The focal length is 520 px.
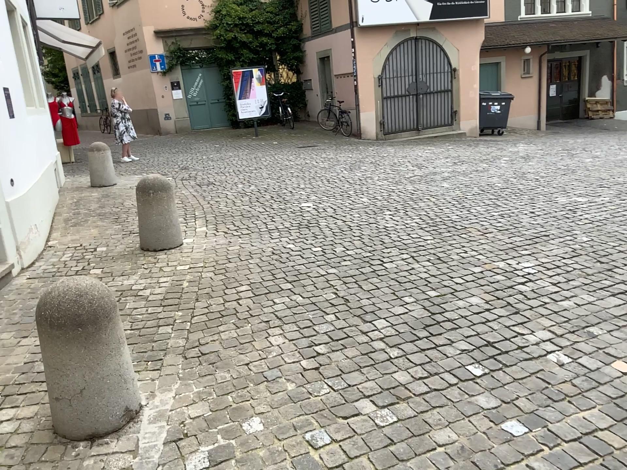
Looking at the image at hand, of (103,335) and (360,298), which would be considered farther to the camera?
(360,298)

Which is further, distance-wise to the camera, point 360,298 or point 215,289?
point 215,289

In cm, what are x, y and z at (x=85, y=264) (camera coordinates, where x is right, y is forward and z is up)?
(-199, 466, -26)

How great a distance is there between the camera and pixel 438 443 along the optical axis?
2180mm

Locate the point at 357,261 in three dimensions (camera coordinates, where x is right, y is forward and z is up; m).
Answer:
(0.42, 4.37, -0.22)

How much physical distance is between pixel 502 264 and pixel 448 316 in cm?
113

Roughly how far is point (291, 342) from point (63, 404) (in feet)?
4.08

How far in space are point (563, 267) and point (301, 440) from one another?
2836mm

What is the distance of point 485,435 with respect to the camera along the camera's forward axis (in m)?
2.21

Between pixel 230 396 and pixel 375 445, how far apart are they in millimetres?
771

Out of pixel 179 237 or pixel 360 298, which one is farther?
pixel 179 237

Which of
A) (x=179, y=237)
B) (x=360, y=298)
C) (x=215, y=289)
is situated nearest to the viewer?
(x=360, y=298)

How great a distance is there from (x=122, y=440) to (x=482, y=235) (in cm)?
375

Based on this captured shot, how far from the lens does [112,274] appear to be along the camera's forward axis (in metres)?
4.36

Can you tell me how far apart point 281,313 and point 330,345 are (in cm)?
55

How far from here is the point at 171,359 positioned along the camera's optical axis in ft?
9.71

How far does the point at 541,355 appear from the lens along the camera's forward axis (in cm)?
283

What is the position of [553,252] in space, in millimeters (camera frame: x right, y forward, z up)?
(2091, 4438, -144)

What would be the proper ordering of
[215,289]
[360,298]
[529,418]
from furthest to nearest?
[215,289] → [360,298] → [529,418]

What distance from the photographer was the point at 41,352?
7.75 ft

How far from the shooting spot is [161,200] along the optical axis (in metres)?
4.85

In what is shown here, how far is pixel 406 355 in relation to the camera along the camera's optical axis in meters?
2.88

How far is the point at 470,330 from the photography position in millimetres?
3133
